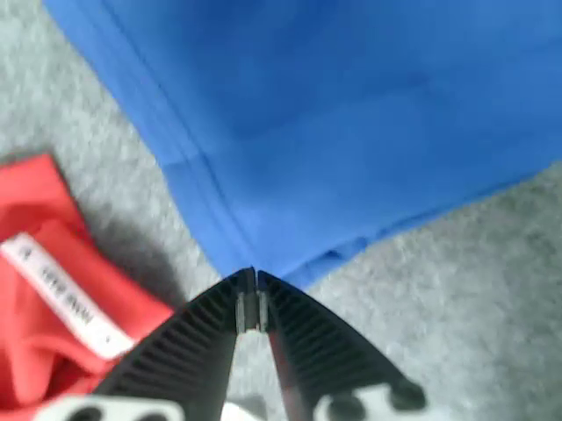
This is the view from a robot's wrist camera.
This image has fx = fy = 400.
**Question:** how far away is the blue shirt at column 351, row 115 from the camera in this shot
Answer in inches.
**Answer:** 6.3 inches or so.

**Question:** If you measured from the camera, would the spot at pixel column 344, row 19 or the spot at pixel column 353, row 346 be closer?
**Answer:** The spot at pixel column 353, row 346, by the look of it.

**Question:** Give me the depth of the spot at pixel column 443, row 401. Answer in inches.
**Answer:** Around 8.3 inches.

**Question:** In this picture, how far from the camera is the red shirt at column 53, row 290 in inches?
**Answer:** 5.7 inches, roughly.

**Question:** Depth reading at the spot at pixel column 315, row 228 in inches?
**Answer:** It's about 6.9 inches away.

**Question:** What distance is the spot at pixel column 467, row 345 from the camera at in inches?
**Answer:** That's 7.8 inches.

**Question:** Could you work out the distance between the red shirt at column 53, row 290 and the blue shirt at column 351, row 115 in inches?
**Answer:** About 5.2 inches apart.

